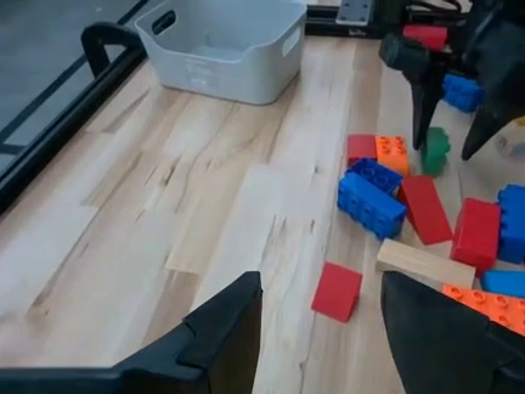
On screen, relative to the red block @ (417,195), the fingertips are lower.
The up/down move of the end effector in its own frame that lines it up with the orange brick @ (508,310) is 10.1 cm down.
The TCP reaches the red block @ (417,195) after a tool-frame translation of 11.2 cm to the right, 4.5 cm down and 25.5 cm forward.
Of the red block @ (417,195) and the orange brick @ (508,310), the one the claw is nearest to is the orange brick.
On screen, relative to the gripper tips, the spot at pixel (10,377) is lower.
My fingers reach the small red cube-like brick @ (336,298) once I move 2.9 cm to the right, 10.5 cm down and 17.1 cm forward.
